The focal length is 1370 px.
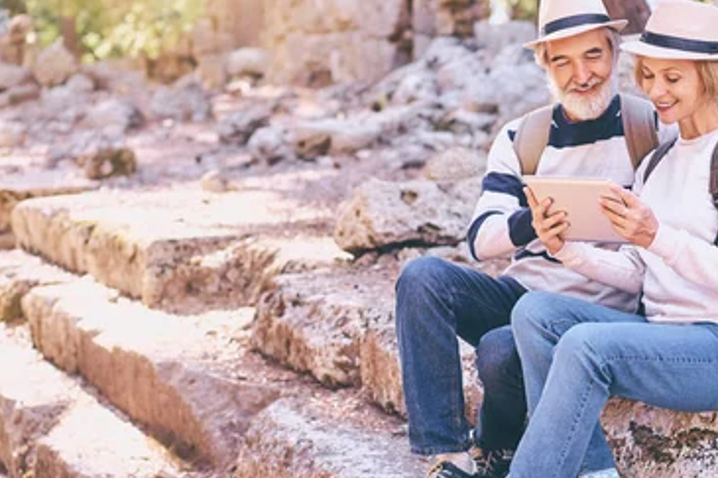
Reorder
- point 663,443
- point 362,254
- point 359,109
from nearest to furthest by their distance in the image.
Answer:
point 663,443
point 362,254
point 359,109

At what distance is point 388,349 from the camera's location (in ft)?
16.9

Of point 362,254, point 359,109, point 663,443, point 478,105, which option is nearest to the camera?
point 663,443

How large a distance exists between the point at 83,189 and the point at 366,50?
5.12 m

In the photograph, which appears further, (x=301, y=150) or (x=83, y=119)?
(x=83, y=119)

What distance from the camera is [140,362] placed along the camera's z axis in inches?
251

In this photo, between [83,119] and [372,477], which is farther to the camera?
[83,119]

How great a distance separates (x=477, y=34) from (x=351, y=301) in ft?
28.9

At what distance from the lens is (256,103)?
14253 millimetres

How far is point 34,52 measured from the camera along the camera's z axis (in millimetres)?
19002

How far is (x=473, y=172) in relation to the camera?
25.9 ft

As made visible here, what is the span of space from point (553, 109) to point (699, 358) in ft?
3.41

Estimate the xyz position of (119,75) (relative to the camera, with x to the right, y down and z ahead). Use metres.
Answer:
(-3.01, -2.05, 17.49)

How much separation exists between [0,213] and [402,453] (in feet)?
20.5

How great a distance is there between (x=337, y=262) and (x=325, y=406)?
54.3 inches

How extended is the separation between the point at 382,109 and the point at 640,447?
338 inches

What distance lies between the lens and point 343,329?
18.4 ft

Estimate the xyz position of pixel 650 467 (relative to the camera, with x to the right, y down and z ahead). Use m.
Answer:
(0.81, 0.64, 3.76)

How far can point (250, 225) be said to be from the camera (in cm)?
789

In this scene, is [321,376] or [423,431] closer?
[423,431]

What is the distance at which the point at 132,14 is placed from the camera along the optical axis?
18.9 m

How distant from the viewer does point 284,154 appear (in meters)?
10.7

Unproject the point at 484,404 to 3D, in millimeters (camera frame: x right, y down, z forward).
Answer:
(379, 499, 4111)
